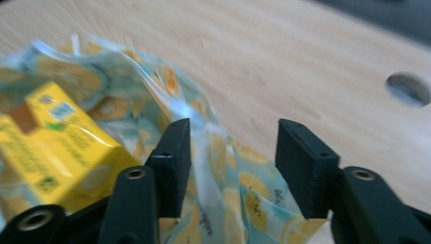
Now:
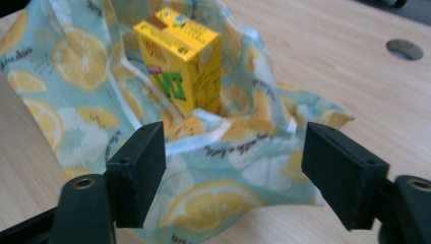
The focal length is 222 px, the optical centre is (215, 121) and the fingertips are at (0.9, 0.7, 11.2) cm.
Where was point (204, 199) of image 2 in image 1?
out of view
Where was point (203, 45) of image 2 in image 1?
[85, 169]
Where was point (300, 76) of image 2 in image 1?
[274, 132]
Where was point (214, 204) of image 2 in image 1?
out of view
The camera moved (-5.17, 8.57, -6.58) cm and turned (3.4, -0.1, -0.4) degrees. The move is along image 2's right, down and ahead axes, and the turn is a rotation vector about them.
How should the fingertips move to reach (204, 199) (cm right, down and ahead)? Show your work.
Match in image 1: out of view, so can't triangulate
Depth: about 14.2 cm
Right of the camera = (x - centre x) * depth / focal length = (204 - 215) * 14.2 / 222 = -0.7 cm
Down from the camera = (y - centre y) * depth / focal length = (199 - 121) * 14.2 / 222 = 5.0 cm
Offset = (right, down, depth) - fingertips = (-0.7, 5.0, 14.2) - (0.9, 0.7, 11.2) = (-1.6, 4.3, 3.0) cm
Would the fingertips close on that exact spot? no
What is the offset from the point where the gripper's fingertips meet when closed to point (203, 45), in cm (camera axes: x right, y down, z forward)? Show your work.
Match in image 1: (85, 169)
Lens distortion: small
With the camera's turn undone = (85, 169) rotated by (-3.4, 0.1, 0.4) degrees = (83, 182)
Parallax in y = 182 - 45 = 137 px
Pixels from centre = 182 - 121 = 61 px
Depth = (focal length * move down - pixels from centre * move ahead) / parallax = (222 * 8.57 - 61 * (-6.58)) / 137 = (1902.54 - (-401.38)) / 137 = 2303.92 / 137 = 16.8 cm
Right of the camera = (x - centre x) * depth / focal length = (203 - 215) * 16.8 / 222 = -0.9 cm
Down from the camera = (y - centre y) * depth / focal length = (45 - 121) * 16.8 / 222 = -5.8 cm
Offset = (right, down, depth) - fingertips = (-0.9, -5.8, 16.8) - (0.9, 0.7, 11.2) = (-1.8, -6.5, 5.6) cm
Would the fingertips close on that exact spot? no
